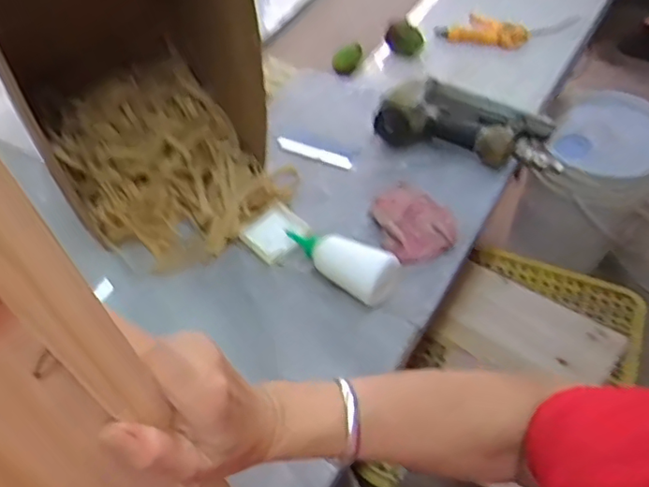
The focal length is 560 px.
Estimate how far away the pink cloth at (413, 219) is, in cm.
74.9
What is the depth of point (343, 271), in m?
0.675
